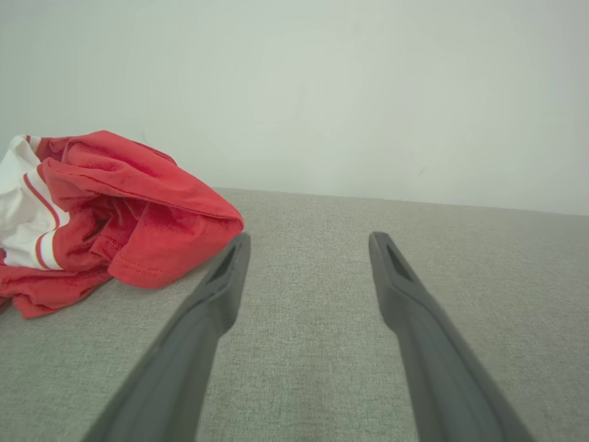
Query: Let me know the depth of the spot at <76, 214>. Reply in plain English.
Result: 25.5 cm.
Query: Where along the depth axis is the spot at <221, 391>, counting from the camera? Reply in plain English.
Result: 18.5 cm.
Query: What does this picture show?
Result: A red and white piece of fabric lies on a grey surface in front of a pale wall, with two gripper fingers reaching into view.
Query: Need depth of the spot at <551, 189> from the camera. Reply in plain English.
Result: About 63.0 cm.
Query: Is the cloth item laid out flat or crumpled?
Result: It is crumpled in a loose heap.
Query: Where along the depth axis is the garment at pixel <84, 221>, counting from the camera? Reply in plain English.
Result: 25.5 cm, roughly.
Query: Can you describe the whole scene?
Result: A grey, fabric-like surface fills the lower part of the view, with a plain pale wall behind it. A bunched-up red and white cloth sits on the left, and the rest of the surface is bare. Two dark grey gripper fingers extend up from the bottom edge, with nothing held between them.
